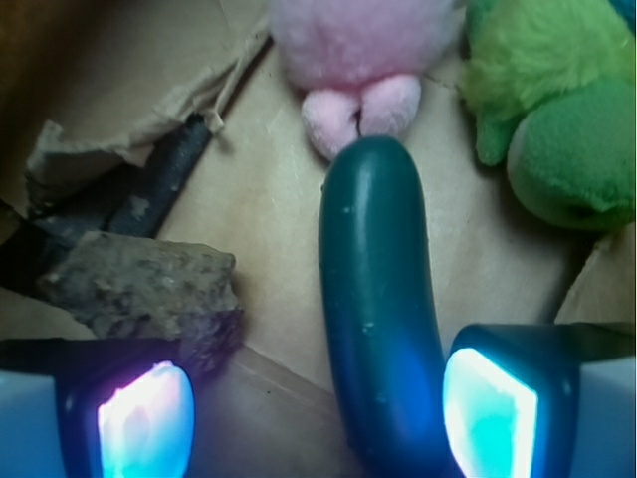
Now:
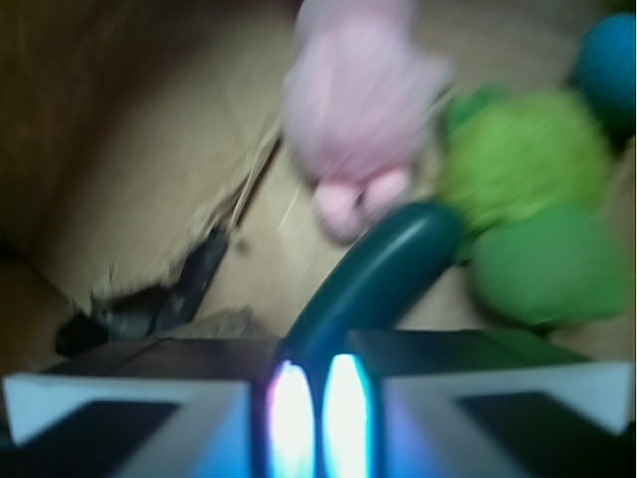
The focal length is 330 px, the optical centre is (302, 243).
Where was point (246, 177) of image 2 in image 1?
[233, 64]
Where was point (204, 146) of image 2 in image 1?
[187, 33]
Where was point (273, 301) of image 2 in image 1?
[260, 209]
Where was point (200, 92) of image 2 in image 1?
out of view
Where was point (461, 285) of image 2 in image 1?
[488, 196]
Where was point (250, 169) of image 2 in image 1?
[239, 56]
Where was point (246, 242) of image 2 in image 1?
[230, 140]
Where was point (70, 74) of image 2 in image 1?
out of view
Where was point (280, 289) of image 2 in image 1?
[269, 195]
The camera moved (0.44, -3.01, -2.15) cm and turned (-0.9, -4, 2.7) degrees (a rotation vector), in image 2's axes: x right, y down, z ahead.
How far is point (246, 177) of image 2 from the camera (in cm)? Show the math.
Match in image 1: (233, 64)
Lens distortion: small
Without the rotation = (233, 64) rotated by (0.9, 4, -2.7) degrees = (248, 63)
Shift in y = 63 − 177 = -114 px
Pixels from centre = 63 − 243 = -180 px
Depth = (focal length × move down − pixels from centre × move ahead) / shift = (330 × (-3.01) − (-180) × (-2.15)) / (-114) = (-993.3 − 387) / (-114) = -1380.3 / (-114) = 12.1 cm
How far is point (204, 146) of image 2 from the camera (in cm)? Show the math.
Match in image 1: (187, 33)
Lens distortion: too large to triangulate
Depth ≈ 12.3 cm
